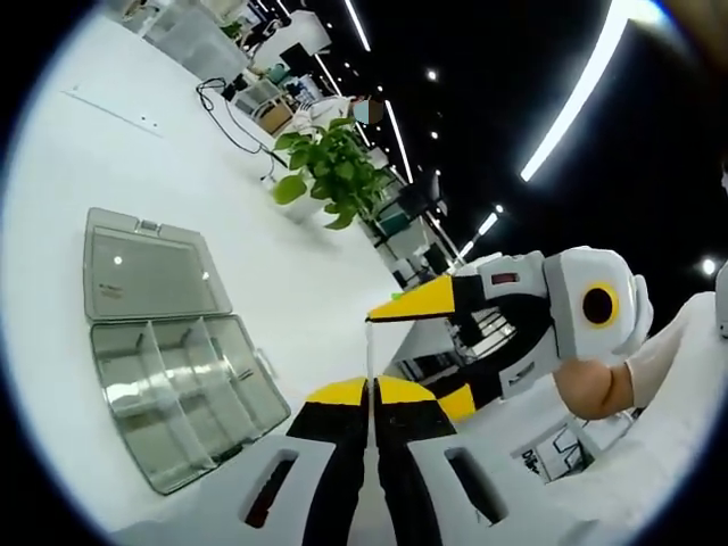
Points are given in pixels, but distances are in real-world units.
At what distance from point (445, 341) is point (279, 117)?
450.5cm

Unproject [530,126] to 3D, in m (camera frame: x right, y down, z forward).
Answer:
(2.063, -1.847, 2.118)

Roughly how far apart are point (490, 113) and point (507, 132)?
1.231 feet

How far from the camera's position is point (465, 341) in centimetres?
315.6

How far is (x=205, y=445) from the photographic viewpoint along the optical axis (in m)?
0.125

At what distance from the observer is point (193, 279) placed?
205 millimetres

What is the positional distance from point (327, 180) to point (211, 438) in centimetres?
58.2

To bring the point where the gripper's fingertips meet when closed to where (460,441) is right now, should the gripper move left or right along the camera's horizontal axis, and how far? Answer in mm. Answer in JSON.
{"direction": "right", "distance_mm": 22}

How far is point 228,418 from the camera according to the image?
0.543 ft

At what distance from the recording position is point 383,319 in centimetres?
12.1

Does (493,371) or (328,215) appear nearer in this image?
(493,371)

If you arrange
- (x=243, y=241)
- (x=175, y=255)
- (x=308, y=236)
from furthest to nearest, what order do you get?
(x=308, y=236) → (x=243, y=241) → (x=175, y=255)

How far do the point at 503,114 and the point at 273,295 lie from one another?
11.702 ft

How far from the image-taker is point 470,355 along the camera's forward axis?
10.116 feet

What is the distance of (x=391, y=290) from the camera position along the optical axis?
54.37 inches

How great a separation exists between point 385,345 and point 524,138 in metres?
3.305

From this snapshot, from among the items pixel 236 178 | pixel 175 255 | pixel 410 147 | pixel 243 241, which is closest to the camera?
pixel 175 255

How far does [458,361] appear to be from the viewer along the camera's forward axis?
2.662m

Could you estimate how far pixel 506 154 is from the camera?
2.856 meters

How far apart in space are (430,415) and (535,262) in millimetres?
129

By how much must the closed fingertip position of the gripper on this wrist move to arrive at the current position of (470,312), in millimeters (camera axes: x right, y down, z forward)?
(53, -36, 9)

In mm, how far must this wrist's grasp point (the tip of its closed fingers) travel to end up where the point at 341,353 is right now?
352

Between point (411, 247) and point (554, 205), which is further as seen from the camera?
point (411, 247)

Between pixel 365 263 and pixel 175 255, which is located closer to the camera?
pixel 175 255

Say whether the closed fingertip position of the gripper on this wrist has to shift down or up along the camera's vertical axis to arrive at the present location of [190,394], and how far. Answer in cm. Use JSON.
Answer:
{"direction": "down", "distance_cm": 5.0}

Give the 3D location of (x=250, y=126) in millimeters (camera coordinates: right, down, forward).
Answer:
(-504, -616, 793)

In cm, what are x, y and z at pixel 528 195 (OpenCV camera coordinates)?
(246.5, -118.2, 297.8)
